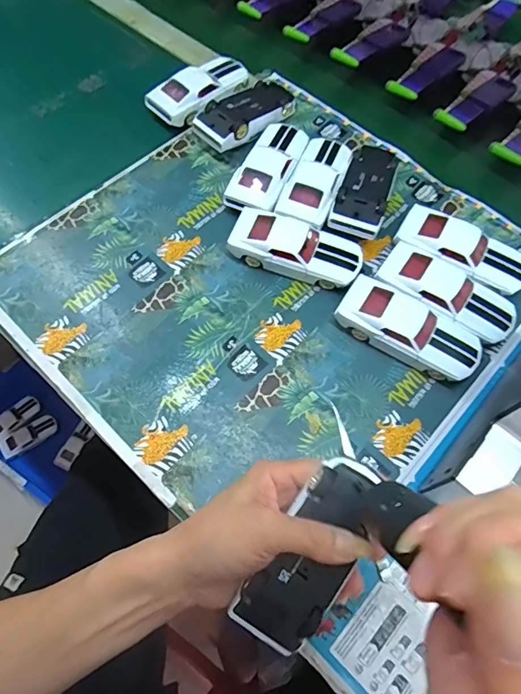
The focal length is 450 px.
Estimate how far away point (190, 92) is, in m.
0.520
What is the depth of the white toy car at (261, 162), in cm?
49.3
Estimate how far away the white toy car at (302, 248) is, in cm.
44.8
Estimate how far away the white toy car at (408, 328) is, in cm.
41.3
